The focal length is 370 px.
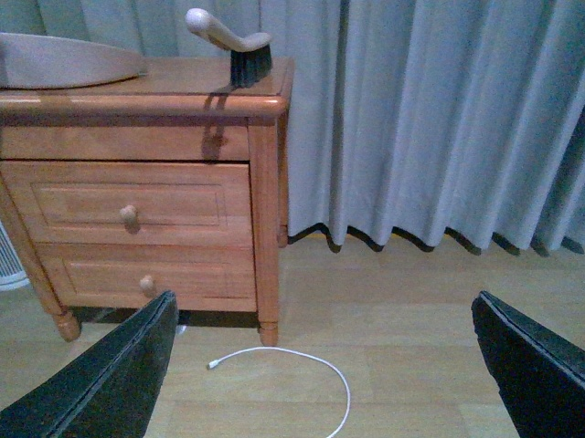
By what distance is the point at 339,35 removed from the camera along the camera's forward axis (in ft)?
2.42

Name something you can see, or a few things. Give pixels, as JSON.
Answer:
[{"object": "white cable", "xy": [316, 357]}, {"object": "brush", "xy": [233, 46]}]

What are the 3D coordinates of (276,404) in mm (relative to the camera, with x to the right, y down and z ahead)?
(-29, 323, 644)

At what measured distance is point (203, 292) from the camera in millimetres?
615

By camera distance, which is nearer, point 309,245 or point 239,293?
point 239,293

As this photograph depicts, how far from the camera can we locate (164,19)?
732mm

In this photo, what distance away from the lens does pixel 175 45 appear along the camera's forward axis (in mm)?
758

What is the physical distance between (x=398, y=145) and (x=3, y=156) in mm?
724

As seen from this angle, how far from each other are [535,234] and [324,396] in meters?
0.77

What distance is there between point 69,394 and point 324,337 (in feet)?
2.51

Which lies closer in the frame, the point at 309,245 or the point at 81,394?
the point at 81,394

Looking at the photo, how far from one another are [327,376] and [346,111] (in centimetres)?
54.3

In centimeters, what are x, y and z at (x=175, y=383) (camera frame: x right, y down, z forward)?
(-21.9, 30.2, 68.0)

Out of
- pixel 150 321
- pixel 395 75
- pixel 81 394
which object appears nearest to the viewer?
pixel 81 394

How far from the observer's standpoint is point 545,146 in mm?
813

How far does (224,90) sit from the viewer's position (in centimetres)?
47.6

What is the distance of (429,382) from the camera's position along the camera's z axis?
697mm

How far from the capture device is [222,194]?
1.732ft
